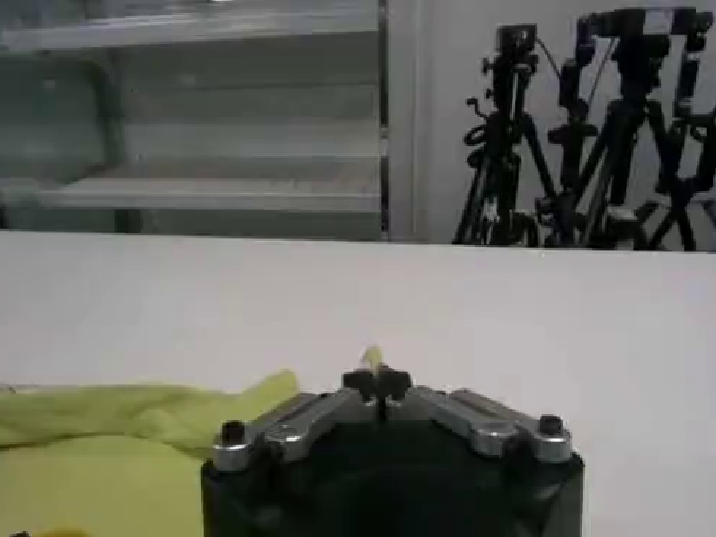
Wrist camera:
- how much farther the spot at (82, 221) is than the spot at (639, 511): 119.1 centimetres
- depth reading for the spot at (143, 219): 161.2 centimetres
- dist the spot at (588, 402) to the spot at (82, 221): 149.7 centimetres
- the spot at (91, 378) distance from viewpoint: 37.8 centimetres
- range to the spot at (588, 402): 32.7 centimetres
- measured depth of the spot at (541, 364): 37.1 centimetres
- camera depth of the spot at (161, 507): 26.5 centimetres
